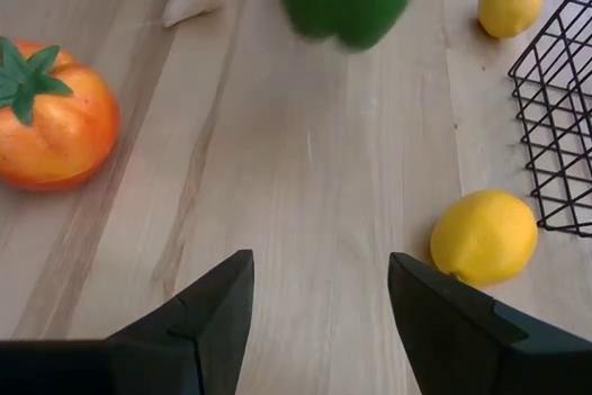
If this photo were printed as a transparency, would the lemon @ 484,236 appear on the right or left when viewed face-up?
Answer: right
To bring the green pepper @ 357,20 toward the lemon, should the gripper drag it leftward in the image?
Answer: no
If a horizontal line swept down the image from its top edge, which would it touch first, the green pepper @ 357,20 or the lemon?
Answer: the green pepper
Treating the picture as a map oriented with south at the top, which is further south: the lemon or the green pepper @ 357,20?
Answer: the green pepper
